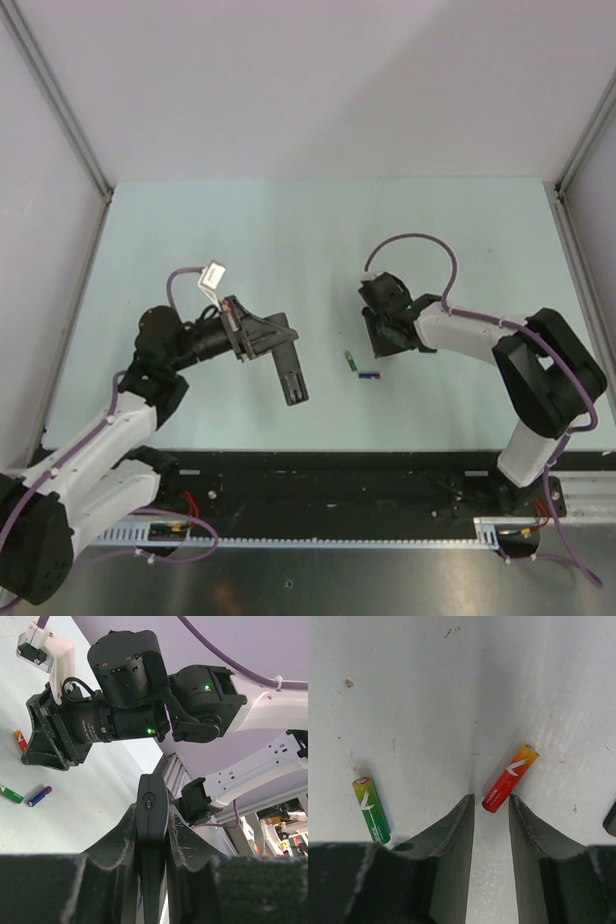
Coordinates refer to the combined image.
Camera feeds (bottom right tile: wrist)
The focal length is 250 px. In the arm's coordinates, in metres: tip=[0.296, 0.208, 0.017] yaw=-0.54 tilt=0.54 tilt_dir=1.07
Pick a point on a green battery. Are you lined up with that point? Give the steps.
Green battery: pixel (371, 810)
Going straight down, the gripper lands at: (490, 799)
Gap right in the image ≈ -0.069 m
Gap up in the image ≈ -0.003 m
Image right, in the arm's axes = (cos(yaw), sin(yaw)) = (cos(-0.54), sin(-0.54)) = (0.858, -0.514)
Image up, in the arm's axes = (-sin(yaw), cos(yaw)) = (0.514, 0.858)
Move = gap right · image right + gap up · image up = -0.069 · (0.858, -0.514) + (-0.003) · (0.514, 0.858) = (-0.061, 0.033) m
New position = tip + move = (0.296, 0.208) + (-0.061, 0.033) = (0.235, 0.241) m
Distance to move = √((-0.061)² + 0.033²) = 0.069 m
Lined up (within 0.02 m)? 0.069 ≥ 0.02, so no
